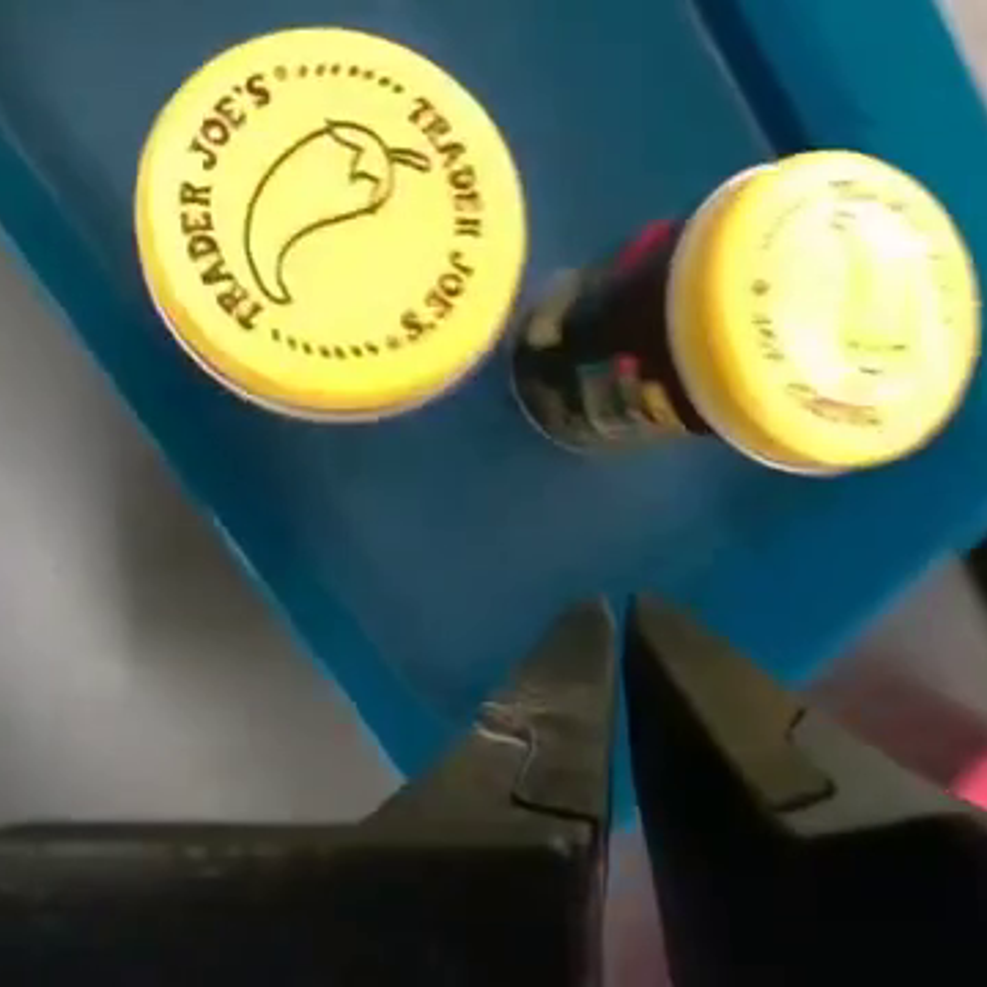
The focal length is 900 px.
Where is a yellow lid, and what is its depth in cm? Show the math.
Pixel: (324, 196)
Endpoints: (135, 223), (525, 223)
Apparent span = 525 - 135 = 390 px
Actual span ≈ 5.0 cm
Depth = focal length · actual span / apparent span = 900 · 5.0 / 390 = 11.5 cm
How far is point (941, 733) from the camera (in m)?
0.288
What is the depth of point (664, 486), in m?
0.251
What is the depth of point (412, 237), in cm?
11.9
